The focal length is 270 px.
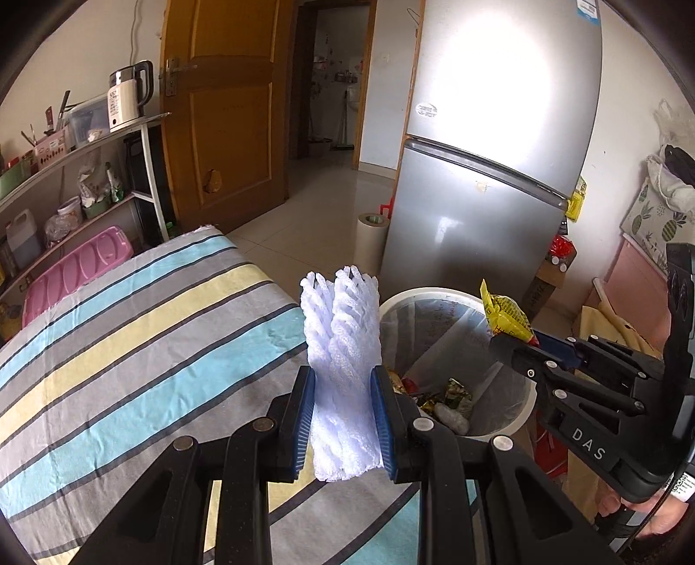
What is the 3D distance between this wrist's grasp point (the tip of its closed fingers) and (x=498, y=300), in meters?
0.109

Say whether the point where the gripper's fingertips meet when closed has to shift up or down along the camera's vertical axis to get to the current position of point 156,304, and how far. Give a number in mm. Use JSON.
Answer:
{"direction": "up", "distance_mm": 35}

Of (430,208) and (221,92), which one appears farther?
(221,92)

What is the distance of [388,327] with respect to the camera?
0.367m

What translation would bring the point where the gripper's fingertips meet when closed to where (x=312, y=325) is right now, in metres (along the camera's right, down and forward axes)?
(-0.016, -0.024, 0.000)

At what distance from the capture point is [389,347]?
40.7cm

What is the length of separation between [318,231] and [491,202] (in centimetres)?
99.4

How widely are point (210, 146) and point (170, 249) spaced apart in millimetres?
968

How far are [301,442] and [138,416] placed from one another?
19.5cm

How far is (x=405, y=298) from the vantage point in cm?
36.8

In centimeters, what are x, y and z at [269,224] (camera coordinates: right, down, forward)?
(-43.1, -45.7, 143.5)

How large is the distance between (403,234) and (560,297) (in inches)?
39.54

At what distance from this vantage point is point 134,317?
0.794ft

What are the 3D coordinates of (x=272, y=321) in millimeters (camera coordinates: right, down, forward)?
(-72, 18, 261)

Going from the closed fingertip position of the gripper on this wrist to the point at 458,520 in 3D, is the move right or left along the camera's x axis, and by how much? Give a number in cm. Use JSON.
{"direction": "right", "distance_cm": 2.5}

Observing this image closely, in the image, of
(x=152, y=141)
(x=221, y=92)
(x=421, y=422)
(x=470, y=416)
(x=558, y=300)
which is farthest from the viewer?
(x=558, y=300)

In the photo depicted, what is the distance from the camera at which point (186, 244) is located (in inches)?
13.86

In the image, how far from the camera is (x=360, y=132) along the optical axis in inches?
85.11

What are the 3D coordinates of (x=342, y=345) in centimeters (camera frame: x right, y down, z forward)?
(-0.1, 1.8, 11.7)

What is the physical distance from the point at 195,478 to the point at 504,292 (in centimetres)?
83.9

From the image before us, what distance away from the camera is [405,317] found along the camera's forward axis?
0.388 m

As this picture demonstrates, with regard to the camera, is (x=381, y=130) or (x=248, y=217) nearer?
(x=248, y=217)

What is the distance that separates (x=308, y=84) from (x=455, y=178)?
8.819 feet

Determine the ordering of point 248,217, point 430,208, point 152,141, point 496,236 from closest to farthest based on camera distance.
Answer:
point 496,236 < point 430,208 < point 152,141 < point 248,217

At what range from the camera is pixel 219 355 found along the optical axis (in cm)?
22.4

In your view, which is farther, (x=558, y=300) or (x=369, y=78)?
(x=369, y=78)

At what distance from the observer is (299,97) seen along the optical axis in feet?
7.142
